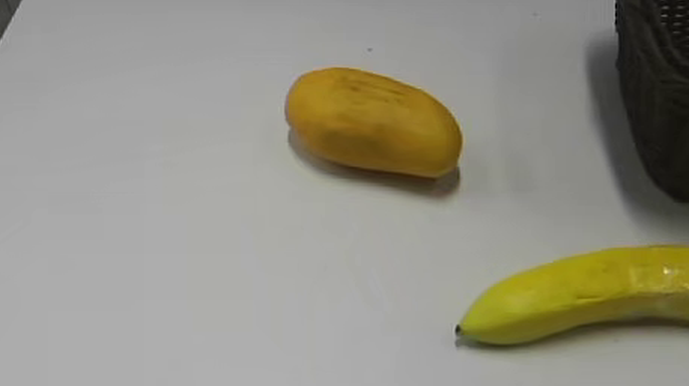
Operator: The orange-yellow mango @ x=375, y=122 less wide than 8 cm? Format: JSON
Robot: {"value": true}
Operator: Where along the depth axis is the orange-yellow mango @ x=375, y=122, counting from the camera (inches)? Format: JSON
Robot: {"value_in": 16.3}
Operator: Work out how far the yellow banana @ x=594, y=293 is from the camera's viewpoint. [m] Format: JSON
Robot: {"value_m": 0.351}
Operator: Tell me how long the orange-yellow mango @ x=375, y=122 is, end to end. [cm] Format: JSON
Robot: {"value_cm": 10.3}
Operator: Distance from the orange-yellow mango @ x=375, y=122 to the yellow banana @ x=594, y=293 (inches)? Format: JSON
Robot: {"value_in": 5.7}
